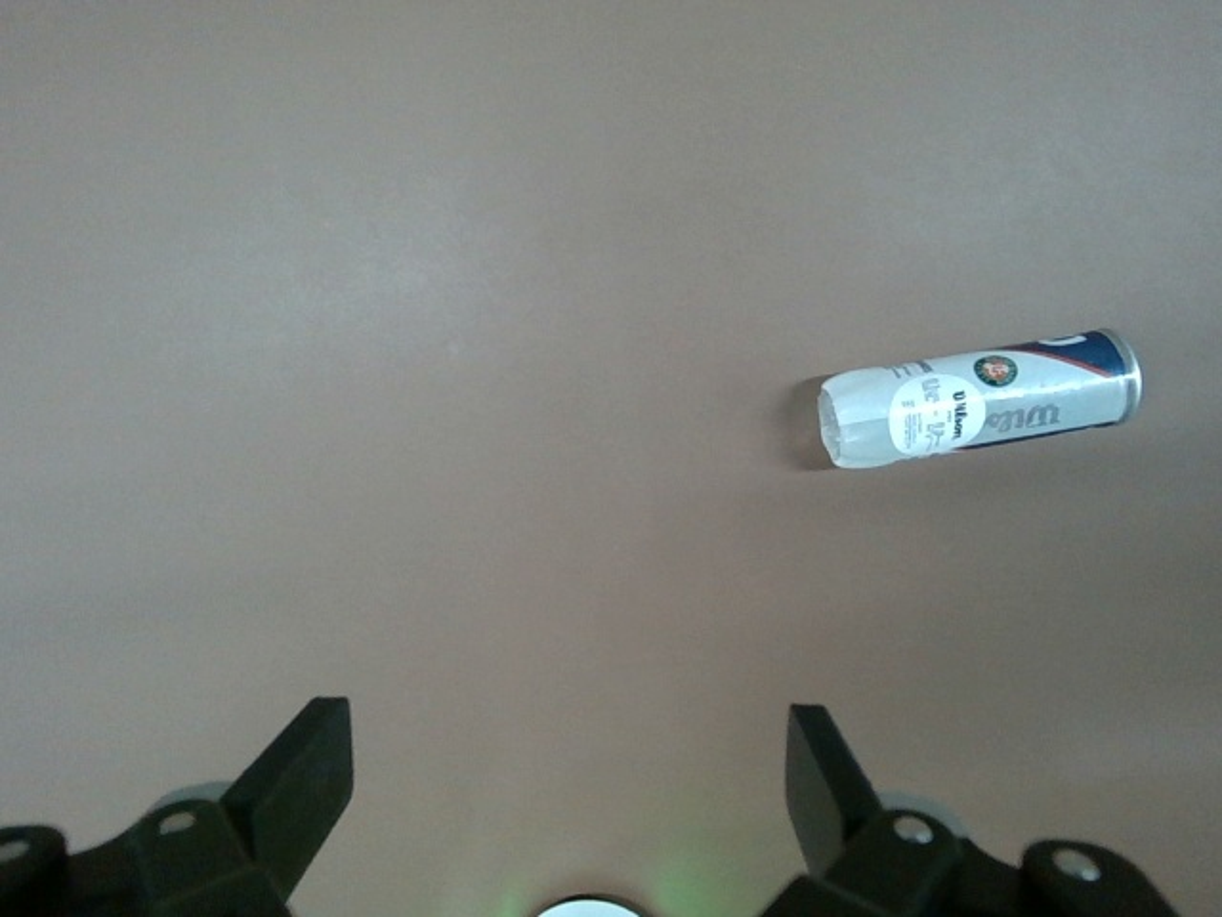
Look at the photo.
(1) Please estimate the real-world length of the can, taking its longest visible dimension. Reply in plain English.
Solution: It's 22.5 centimeters long.
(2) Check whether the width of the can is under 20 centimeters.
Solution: Yes
